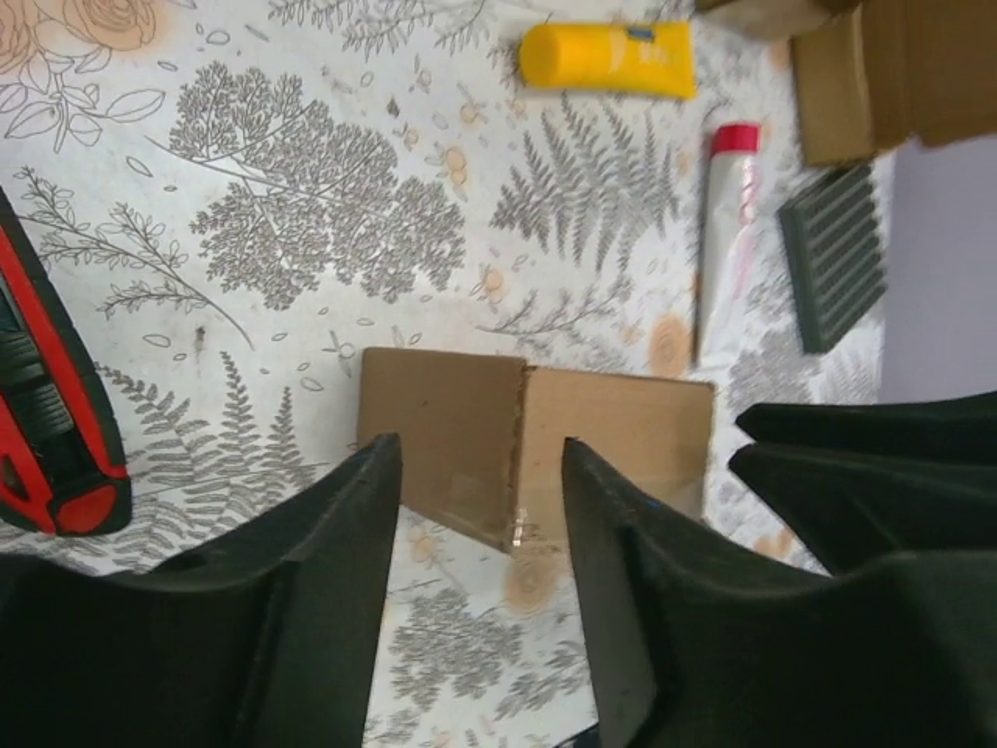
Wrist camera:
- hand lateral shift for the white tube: right: 15.6 cm
